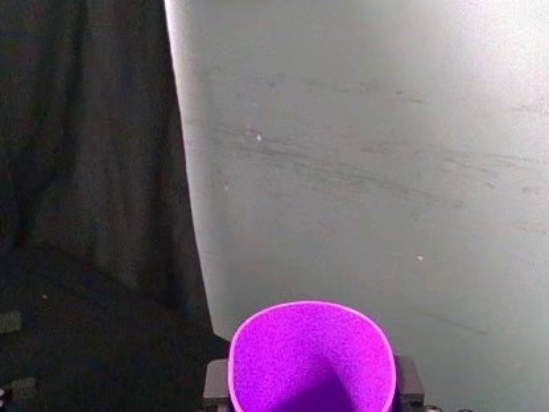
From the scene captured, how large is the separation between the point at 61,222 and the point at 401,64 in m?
0.671

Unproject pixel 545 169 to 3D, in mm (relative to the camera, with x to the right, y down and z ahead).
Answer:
(334, -45, 635)

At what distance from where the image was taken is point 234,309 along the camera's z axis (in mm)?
1120

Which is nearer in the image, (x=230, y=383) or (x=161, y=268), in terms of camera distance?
(x=230, y=383)

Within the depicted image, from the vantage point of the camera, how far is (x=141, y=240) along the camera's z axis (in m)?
1.021

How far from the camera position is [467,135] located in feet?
2.247

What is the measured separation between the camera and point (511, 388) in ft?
2.464

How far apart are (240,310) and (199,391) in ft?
1.732

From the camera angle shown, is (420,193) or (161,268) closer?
(420,193)

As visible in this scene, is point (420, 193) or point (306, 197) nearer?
point (420, 193)

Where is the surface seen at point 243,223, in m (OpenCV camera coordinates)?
(-0.060, 0.034, 1.016)

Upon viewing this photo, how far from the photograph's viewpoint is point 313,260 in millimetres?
925

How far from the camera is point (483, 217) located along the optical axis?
703mm

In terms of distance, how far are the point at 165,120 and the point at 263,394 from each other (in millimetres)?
815

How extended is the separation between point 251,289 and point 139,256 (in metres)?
0.233

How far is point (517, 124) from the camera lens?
0.641m

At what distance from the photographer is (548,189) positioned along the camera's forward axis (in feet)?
2.098
